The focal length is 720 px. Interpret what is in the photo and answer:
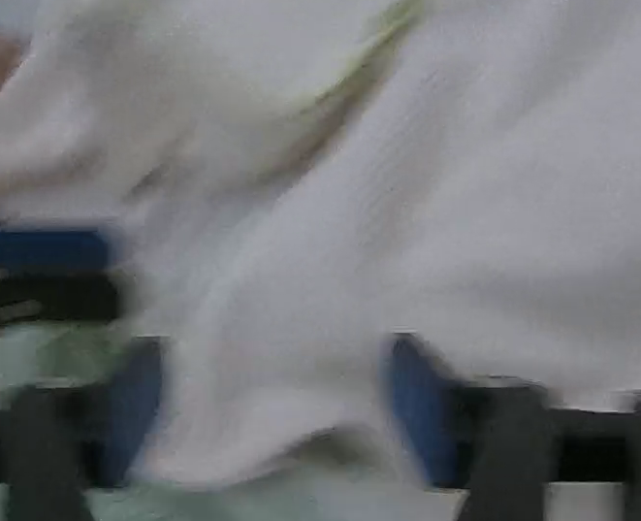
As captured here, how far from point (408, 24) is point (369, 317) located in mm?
114

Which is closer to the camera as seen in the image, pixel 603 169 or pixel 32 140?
pixel 603 169

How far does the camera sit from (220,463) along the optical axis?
0.252 metres

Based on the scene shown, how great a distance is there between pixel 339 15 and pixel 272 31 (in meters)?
0.035

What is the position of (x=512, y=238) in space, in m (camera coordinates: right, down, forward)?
(0.063, -0.007, 0.231)

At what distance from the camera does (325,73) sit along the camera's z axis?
11.23 inches

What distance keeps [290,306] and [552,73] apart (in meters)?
0.123

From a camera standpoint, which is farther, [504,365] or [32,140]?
[32,140]

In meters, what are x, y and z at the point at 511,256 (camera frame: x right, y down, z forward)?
(0.062, -0.001, 0.230)

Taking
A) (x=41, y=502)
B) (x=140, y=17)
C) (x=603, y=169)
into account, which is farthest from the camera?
(x=140, y=17)

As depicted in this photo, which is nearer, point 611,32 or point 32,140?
point 611,32

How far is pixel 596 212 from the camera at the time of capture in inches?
8.56

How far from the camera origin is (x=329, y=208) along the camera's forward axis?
26.2cm

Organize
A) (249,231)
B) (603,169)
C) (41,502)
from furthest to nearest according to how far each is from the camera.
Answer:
(249,231)
(603,169)
(41,502)

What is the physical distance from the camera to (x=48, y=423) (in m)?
0.083

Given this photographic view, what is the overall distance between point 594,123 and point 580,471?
16.4 cm

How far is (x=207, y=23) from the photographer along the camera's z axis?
1.088ft

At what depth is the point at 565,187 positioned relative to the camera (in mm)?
225

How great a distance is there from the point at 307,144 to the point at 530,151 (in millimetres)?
91

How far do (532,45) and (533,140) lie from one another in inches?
1.41

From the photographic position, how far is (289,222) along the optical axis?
0.266 meters

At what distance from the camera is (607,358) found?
0.679 ft

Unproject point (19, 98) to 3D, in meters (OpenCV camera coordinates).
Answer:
(-0.182, -0.096, 0.404)
